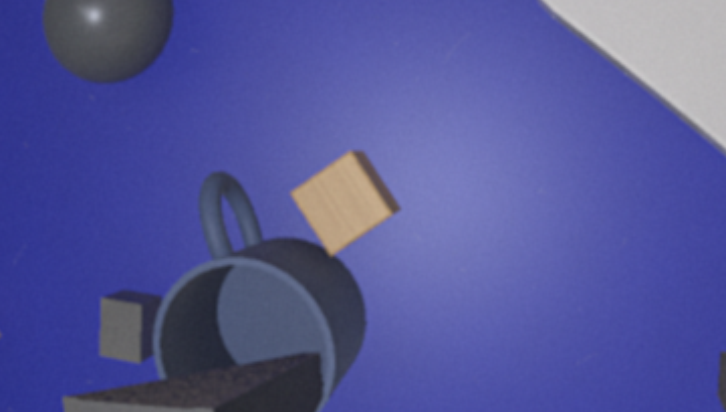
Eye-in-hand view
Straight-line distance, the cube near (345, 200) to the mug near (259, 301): 8.0 cm.
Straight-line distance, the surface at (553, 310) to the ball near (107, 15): 25.3 cm.
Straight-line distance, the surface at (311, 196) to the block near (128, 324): 12.0 cm.
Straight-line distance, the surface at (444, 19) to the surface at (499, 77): 3.9 cm.
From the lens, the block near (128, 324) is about 38.4 cm away.
